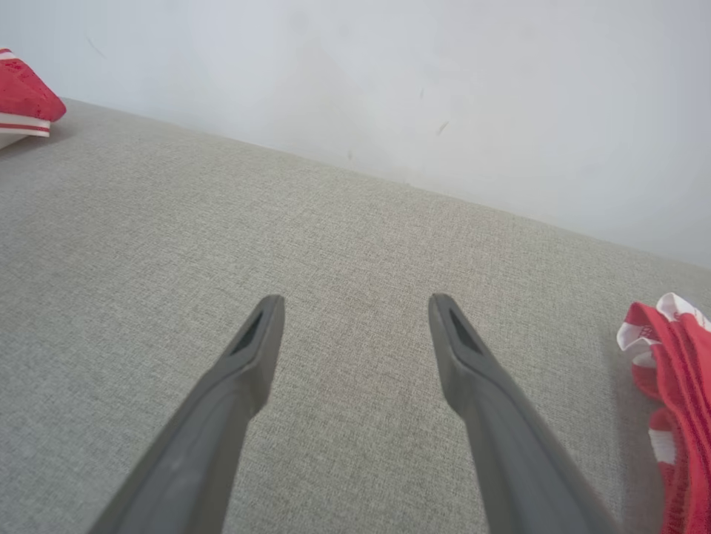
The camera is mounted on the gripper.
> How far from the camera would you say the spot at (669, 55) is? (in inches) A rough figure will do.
In camera coordinates, the spot at (669, 55) has a depth of 12 inches.
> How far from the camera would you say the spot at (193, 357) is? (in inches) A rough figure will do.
In camera coordinates, the spot at (193, 357) has a depth of 7 inches.
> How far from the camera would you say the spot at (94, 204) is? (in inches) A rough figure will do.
In camera coordinates, the spot at (94, 204) has a depth of 10 inches.
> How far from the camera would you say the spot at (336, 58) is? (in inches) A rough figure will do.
In camera coordinates, the spot at (336, 58) has a depth of 17 inches.
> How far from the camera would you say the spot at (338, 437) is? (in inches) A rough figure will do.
In camera coordinates, the spot at (338, 437) has a depth of 6 inches.
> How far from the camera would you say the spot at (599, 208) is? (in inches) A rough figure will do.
In camera coordinates, the spot at (599, 208) has a depth of 16 inches.
